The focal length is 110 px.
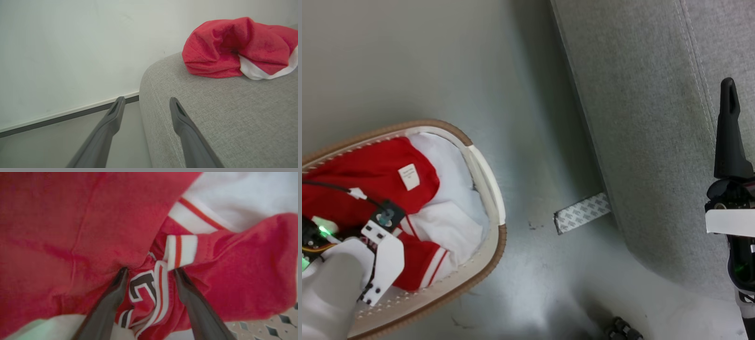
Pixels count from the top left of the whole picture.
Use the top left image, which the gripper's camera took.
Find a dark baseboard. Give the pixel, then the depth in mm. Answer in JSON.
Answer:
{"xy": [70, 115], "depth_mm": 652}

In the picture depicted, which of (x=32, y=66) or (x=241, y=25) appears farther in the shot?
(x=32, y=66)

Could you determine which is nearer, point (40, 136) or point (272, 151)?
point (272, 151)

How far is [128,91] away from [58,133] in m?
0.434

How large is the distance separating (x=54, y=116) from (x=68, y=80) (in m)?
0.261

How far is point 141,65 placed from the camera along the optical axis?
22.22 inches

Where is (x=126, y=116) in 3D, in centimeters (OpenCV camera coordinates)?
(-11.7, 13.1, 61.5)

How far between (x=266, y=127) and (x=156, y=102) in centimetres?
14.7

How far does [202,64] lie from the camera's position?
168mm

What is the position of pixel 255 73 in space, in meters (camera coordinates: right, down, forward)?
(0.141, -0.024, 0.145)

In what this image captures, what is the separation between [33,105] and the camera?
56.8 centimetres

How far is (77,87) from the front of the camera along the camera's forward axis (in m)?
0.562

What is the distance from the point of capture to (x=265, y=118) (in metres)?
0.115

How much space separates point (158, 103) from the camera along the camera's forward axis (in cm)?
20.5

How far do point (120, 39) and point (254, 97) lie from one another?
1.570ft

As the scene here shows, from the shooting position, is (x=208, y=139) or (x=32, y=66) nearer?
(x=208, y=139)

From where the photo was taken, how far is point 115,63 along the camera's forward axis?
0.530m

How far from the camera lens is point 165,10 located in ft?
1.457
